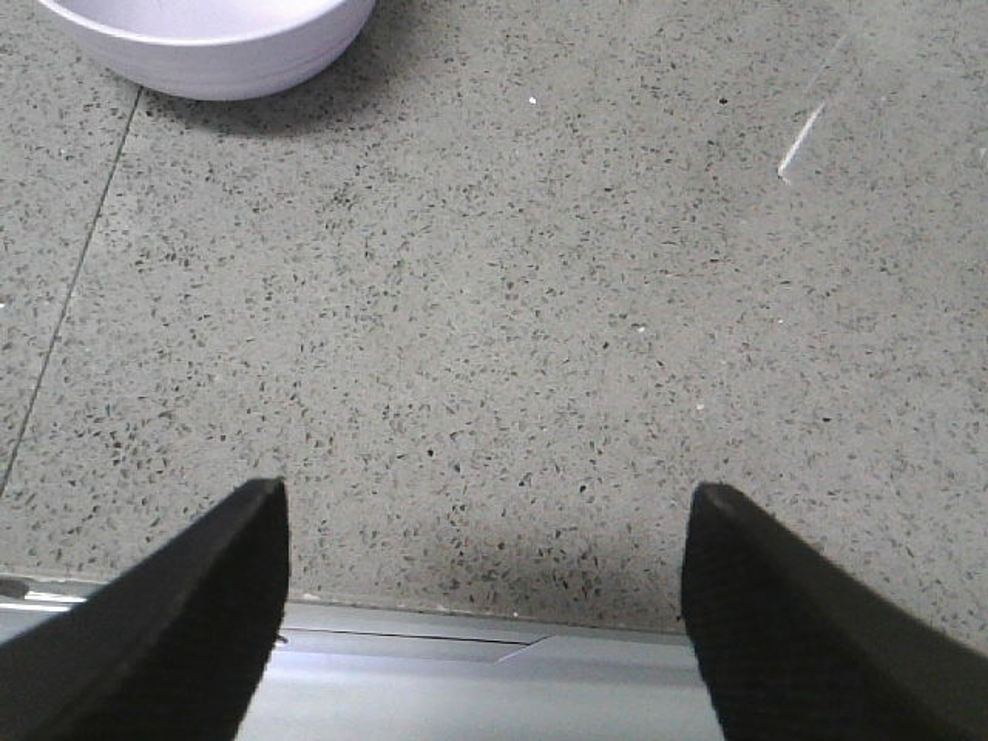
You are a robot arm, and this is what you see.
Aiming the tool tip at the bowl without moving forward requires 90 mm to the left and 71 mm up.
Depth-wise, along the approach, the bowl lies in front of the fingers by 164 mm.
